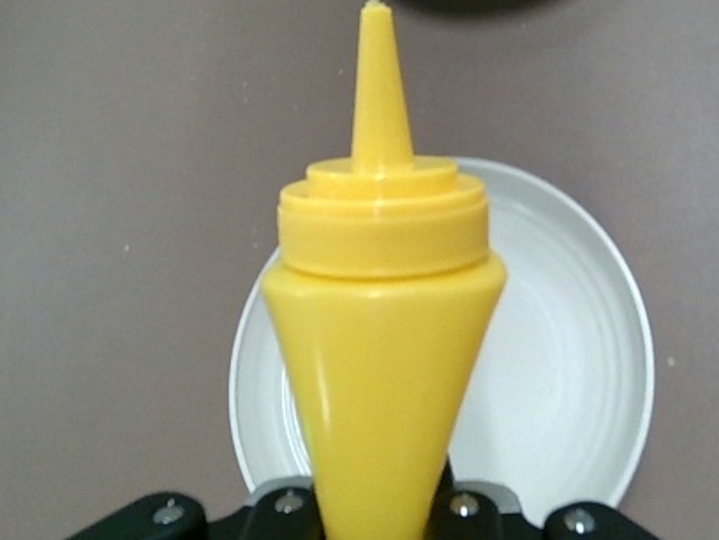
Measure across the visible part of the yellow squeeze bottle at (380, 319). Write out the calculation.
Physical span ≈ 3.6 cm
Edges: (263, 289), (480, 346)
Span in the image = √((480 − 263)² + (346 − 289)²) = 224 px
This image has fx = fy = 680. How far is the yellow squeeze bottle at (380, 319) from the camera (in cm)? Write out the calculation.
Distance = focal length × physical span ÷ span in the image = 680 × 3.6 ÷ 224 = 10.9 cm
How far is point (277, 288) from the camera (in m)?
0.108
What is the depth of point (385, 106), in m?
0.112
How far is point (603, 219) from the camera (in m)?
0.333
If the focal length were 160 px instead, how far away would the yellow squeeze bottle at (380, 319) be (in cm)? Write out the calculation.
Distance = focal length × physical span ÷ span in the image = 160 × 3.6 ÷ 224 = 2.6 cm
